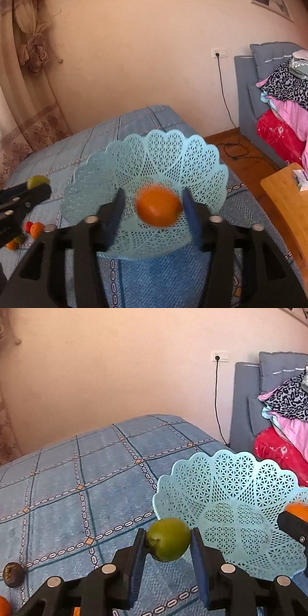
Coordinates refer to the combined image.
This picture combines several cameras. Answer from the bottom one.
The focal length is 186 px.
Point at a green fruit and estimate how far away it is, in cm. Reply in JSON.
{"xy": [168, 539], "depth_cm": 10.7}
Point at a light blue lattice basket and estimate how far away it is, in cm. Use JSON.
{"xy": [230, 498], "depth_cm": 27.7}
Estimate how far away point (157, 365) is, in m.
1.04
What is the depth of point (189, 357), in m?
1.07
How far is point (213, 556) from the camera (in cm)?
8.6
